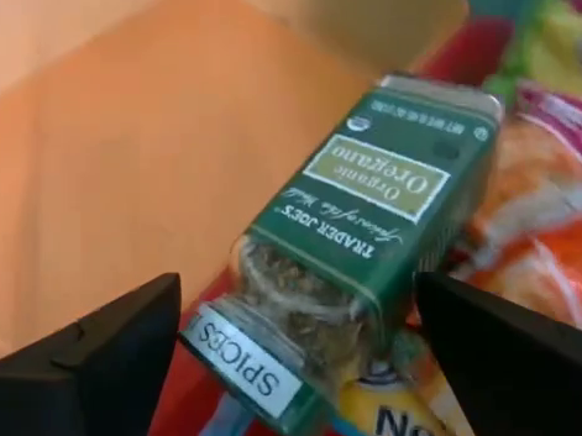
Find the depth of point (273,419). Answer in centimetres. 7.9 centimetres
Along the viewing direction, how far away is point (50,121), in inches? 7.6 inches
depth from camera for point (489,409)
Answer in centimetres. 8.1 centimetres
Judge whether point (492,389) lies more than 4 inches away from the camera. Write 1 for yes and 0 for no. 0
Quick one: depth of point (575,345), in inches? 2.7 inches
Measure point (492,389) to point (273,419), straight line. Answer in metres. 0.043 metres
